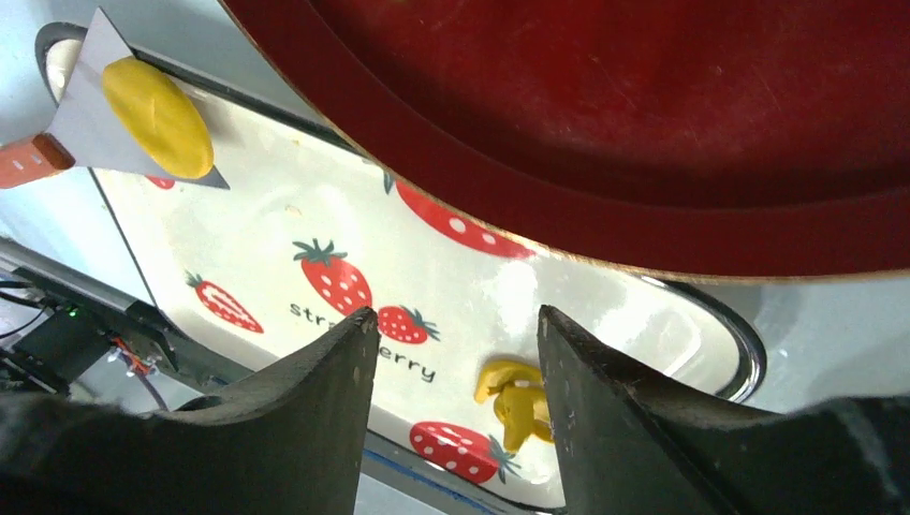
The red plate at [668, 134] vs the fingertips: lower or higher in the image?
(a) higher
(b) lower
(a)
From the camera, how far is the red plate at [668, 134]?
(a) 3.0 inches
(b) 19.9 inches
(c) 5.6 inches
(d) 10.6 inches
(c)
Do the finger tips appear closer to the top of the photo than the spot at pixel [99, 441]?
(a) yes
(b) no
(a)
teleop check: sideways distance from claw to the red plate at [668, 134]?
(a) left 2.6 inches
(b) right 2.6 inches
(b)
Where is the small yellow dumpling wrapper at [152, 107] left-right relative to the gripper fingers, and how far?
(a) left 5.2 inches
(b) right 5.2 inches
(a)
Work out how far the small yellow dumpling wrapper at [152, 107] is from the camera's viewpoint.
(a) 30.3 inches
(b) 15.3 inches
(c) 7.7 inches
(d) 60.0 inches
(c)
